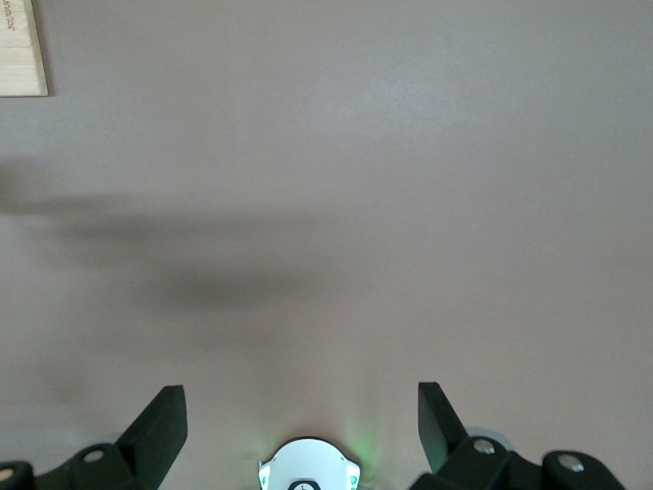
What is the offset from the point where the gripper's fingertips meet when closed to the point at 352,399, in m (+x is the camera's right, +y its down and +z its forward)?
(0.053, 0.216, 0.545)

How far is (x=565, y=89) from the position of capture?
575 mm

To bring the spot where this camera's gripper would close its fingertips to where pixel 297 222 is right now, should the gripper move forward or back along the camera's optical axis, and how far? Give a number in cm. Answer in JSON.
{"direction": "forward", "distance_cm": 46.8}

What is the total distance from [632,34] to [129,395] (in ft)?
3.259

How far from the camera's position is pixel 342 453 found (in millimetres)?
738

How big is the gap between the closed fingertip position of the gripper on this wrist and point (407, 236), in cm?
49.5

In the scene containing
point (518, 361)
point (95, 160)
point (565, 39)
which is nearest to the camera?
point (565, 39)

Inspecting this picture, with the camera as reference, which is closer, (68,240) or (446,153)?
(446,153)

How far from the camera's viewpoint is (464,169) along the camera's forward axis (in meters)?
0.607

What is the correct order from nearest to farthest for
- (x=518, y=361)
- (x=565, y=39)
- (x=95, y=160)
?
(x=565, y=39), (x=95, y=160), (x=518, y=361)

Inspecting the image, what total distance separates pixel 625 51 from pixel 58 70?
2.719 feet

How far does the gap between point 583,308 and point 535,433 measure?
251 mm

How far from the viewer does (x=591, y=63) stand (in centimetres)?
56.6

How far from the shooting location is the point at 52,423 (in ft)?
2.411

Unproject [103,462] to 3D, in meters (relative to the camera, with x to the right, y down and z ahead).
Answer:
(-0.058, 0.056, 0.101)

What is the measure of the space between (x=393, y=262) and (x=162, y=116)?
424 mm

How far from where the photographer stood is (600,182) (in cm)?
60.6

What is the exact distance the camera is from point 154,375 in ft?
2.315

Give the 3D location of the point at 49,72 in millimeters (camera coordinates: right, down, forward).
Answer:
(-417, -259, 583)

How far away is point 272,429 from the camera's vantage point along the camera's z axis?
2.387 feet

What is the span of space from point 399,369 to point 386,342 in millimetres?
57

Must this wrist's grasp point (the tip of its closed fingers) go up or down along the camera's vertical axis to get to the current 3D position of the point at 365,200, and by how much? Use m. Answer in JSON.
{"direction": "up", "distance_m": 0.132}

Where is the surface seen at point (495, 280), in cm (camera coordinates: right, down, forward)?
(27.4, 5.5, 64.8)

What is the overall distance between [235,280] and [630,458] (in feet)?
2.595

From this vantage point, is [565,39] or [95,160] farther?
[95,160]

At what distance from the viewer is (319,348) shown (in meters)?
0.686

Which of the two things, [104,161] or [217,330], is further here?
[217,330]
